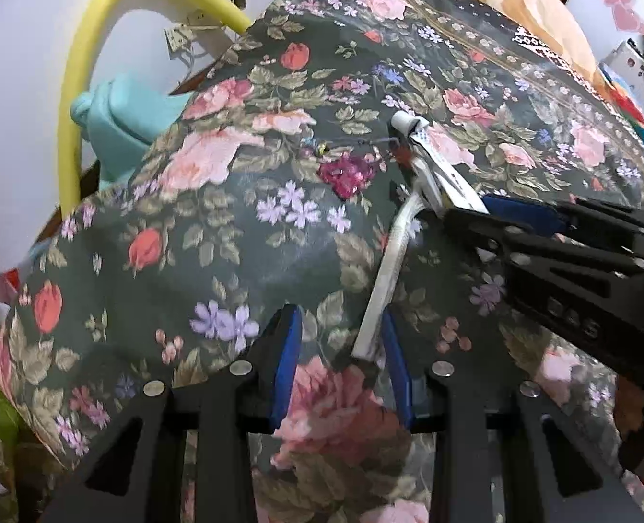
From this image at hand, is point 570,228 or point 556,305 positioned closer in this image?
point 556,305

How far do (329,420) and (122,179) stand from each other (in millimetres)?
636

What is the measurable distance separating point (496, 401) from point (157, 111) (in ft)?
2.073

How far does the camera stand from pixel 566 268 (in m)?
0.076

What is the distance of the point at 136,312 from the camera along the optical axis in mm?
118

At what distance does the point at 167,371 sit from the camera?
0.376ft

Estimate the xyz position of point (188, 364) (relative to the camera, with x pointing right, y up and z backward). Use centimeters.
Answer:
(-5.9, -4.6, -11.5)

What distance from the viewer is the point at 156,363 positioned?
115 millimetres

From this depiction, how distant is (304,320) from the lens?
12.7cm

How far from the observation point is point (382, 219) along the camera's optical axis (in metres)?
0.150

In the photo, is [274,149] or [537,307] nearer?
[537,307]

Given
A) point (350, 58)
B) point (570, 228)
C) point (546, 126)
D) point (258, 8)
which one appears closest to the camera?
point (570, 228)

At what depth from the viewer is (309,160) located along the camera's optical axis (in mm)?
142

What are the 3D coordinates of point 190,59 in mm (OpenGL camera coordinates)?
(-413, 595, -670)

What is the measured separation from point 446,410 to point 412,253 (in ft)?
0.340

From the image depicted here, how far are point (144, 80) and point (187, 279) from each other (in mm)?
796

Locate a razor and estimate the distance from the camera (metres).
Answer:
(386, 275), 0.137 metres

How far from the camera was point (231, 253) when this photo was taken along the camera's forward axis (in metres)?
0.125
